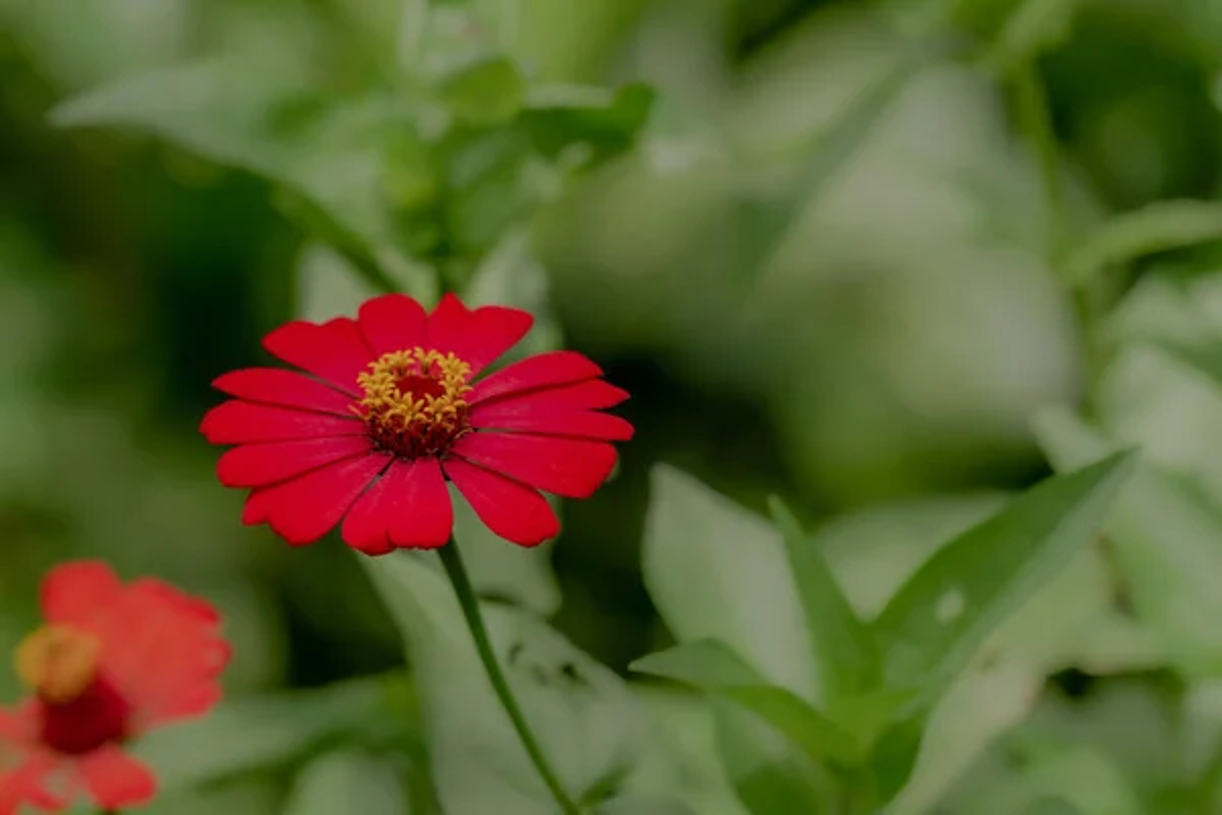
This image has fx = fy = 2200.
At full length, the red flower petal at column 542, row 461 measures close to two centimetres.
The distance from the camera to the yellow flower center at column 416, row 402 comes out to thirty centimetres.
The distance between the lens and the narrow pointed leaf at column 990, row 575 is thirty-one centimetres.
